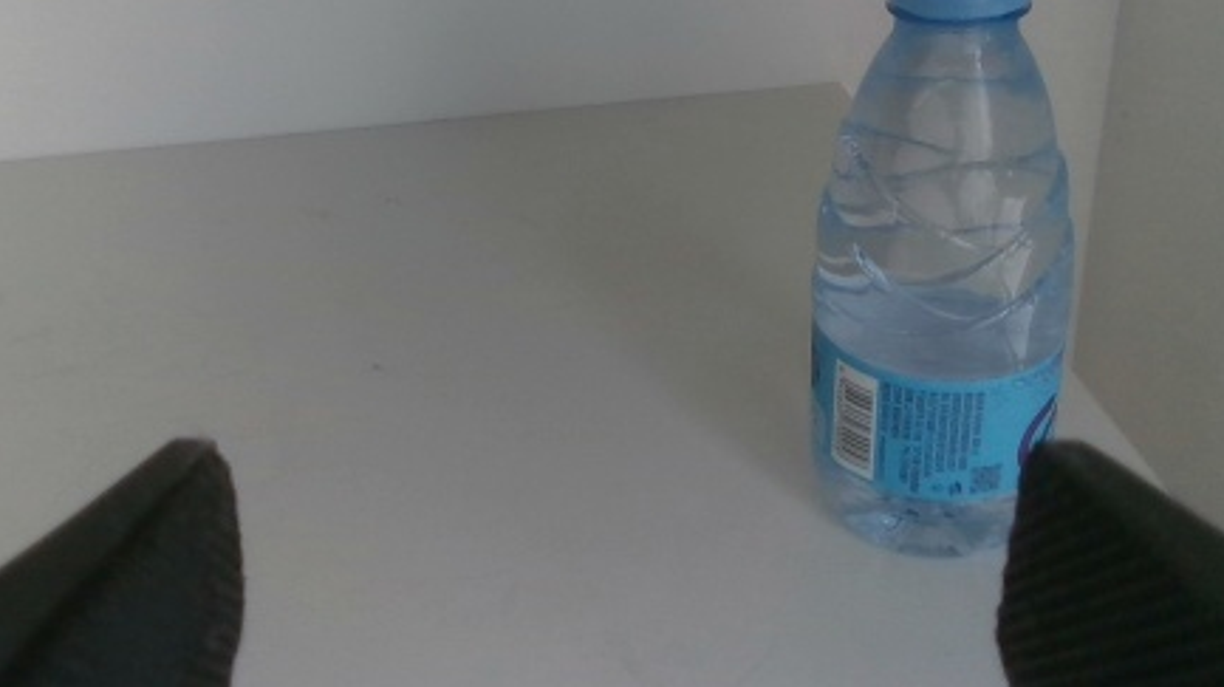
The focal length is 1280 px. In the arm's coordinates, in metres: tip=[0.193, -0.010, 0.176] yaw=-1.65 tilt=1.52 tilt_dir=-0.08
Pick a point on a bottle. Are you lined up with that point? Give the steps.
Bottle: at (945, 230)
Where the gripper would land, going straight down: below the image
Offset right in the image ≈ 0.084 m
Offset up in the image ≈ 0.187 m
Image right, in the arm's axes = (cos(yaw), sin(yaw)) = (cos(-1.65), sin(-1.65)) = (-0.079, -0.997)
Image up, in the arm's axes = (-sin(yaw), cos(yaw)) = (0.997, -0.079)
Move = offset right × image right + offset up × image up = 0.084 × (-0.079, -0.997) + 0.187 × (0.997, -0.079) = (0.180, -0.099) m
Target = tip + move = (0.193, -0.010) + (0.180, -0.099) = (0.373, -0.109) m
Length of the move = √(0.180² + (-0.099)²) = 0.205 m
Lined up (within 0.02 m)? 0.205 ≥ 0.02, so no
